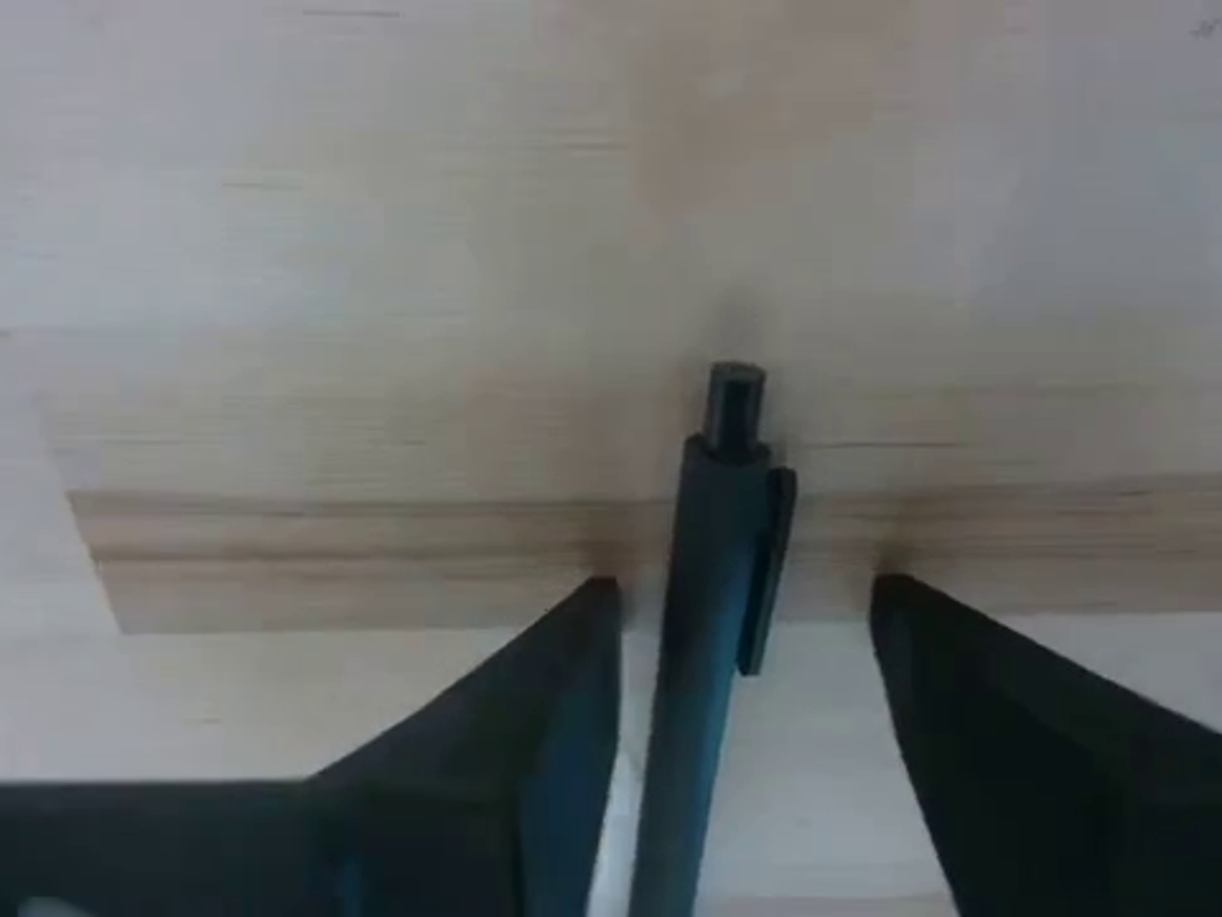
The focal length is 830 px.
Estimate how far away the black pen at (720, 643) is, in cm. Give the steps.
Physical span ≈ 1.2 cm
Edge pixels: (663, 636), (761, 649)
Span in pixels = sqrt((761 - 663)^2 + (649 - 636)^2) = 99 px
Distance from the camera = focal length * physical span / span in pixels = 830 * 1.2 / 99 = 10.1 cm
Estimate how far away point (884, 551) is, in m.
0.097
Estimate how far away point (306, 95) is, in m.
0.078
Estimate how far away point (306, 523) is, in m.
0.096
